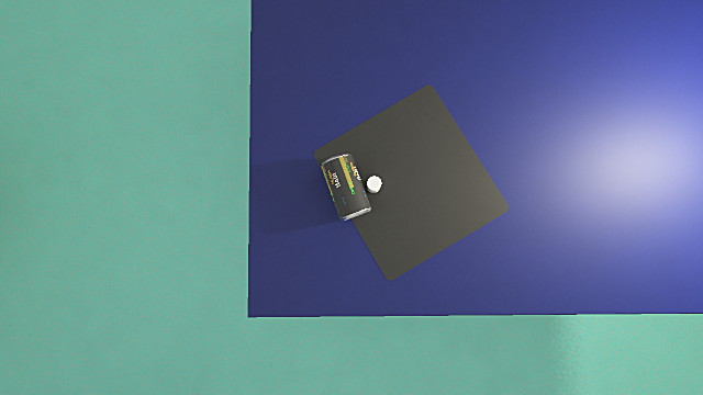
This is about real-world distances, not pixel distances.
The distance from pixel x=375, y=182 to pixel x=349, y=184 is 5 centimetres.
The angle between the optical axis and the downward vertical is 5 degrees.
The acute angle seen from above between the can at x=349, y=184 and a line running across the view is 70 degrees.
